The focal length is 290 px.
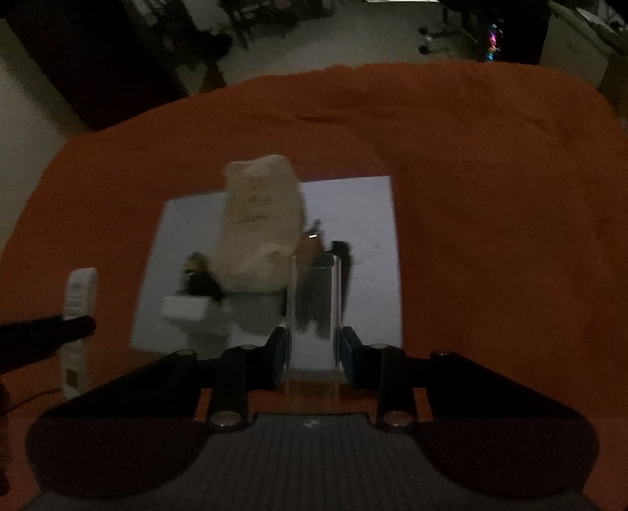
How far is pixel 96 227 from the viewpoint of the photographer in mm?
505

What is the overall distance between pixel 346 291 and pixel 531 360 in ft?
0.805

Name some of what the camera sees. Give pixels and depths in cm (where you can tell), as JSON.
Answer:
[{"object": "clear rectangular plastic case", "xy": [314, 314]}, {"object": "white sheet", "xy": [365, 243], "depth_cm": 34.5}, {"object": "white box", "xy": [184, 310], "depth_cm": 28.4}]

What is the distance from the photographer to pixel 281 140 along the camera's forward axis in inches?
19.44

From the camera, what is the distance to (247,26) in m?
1.871

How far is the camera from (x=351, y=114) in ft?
1.612

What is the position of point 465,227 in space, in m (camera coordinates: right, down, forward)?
(0.204, -0.053, 0.349)

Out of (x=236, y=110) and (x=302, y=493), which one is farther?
(x=236, y=110)

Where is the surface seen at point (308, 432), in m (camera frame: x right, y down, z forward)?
(-0.001, 0.034, 0.053)

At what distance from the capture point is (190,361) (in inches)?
3.42

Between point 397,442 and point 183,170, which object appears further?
point 183,170

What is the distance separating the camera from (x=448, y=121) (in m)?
0.438

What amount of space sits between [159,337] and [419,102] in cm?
59.7

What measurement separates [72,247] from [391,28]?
2.518m

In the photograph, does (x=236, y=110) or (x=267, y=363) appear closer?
(x=267, y=363)

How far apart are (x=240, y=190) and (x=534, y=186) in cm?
43.5

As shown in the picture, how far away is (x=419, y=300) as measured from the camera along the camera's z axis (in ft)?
1.057

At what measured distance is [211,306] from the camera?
0.956 ft
